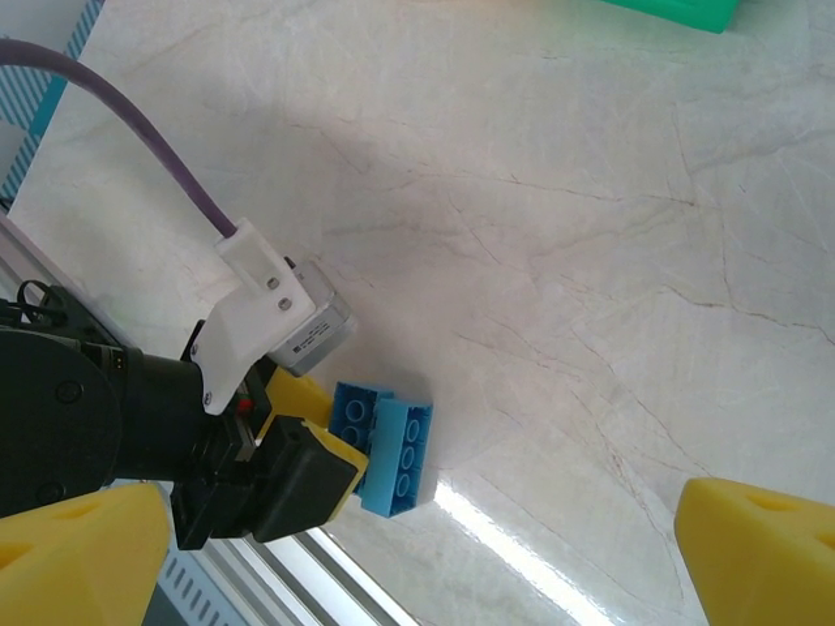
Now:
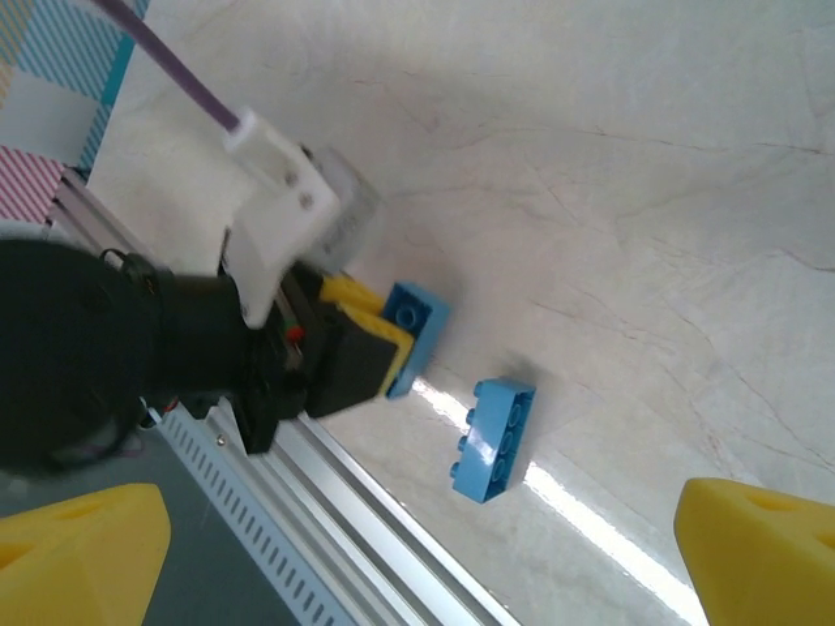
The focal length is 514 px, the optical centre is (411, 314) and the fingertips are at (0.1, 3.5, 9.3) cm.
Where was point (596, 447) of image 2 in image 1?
[515, 470]
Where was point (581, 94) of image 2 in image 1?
[498, 146]
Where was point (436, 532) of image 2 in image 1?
[364, 562]
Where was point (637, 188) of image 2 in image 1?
[547, 231]
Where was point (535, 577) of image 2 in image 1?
[460, 601]
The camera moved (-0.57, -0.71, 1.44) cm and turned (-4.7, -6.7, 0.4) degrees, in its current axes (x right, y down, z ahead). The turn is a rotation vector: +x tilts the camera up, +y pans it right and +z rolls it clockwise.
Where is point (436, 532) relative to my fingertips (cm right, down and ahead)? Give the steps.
Same point in image 1: (364, 562)
Lens distortion: small
Without the rotation = (364, 562) rotated by (4.7, 6.7, -0.4) degrees = (426, 511)
Shift in y = 511 - 532 = -21 px
Pixels from centre = 511 - 314 = 197 px
Depth = (focal length * move down - pixels from centre * move ahead) / shift = (514 * (-0.71) - 197 * 1.44) / (-21) = (-364.94 - 283.68) / (-21) = -648.62 / (-21) = 30.9 cm
Right of the camera = (x - centre x) * depth / focal length = (436 - 411) * 30.9 / 514 = 1.5 cm
Down from the camera = (y - centre y) * depth / focal length = (532 - 314) * 30.9 / 514 = 13.1 cm
From the fingertips = (right, down, depth) - fingertips = (1.5, 13.1, 30.9) - (0.1, 3.5, 9.3) = (1.4, 9.6, 21.6) cm
If I closed now, would that point be between the fingertips? no
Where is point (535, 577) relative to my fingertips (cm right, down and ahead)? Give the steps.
Same point in image 1: (460, 601)
Lens distortion: small
Without the rotation = (460, 601) rotated by (4.7, 6.7, -0.4) degrees = (520, 552)
Shift in y = 552 - 577 = -25 px
Pixels from centre = 552 - 314 = 238 px
Depth = (focal length * move down - pixels from centre * move ahead) / shift = (514 * (-0.71) - 238 * 1.44) / (-25) = (-364.94 - 342.72) / (-25) = -707.66 / (-25) = 28.3 cm
Right of the camera = (x - centre x) * depth / focal length = (535 - 411) * 28.3 / 514 = 6.8 cm
Down from the camera = (y - centre y) * depth / focal length = (577 - 314) * 28.3 / 514 = 14.5 cm
From the fingertips = (right, down, depth) - fingertips = (6.8, 14.5, 28.3) - (0.1, 3.5, 9.3) = (6.7, 11.0, 19.0) cm
If I closed now, would that point be between the fingertips? no
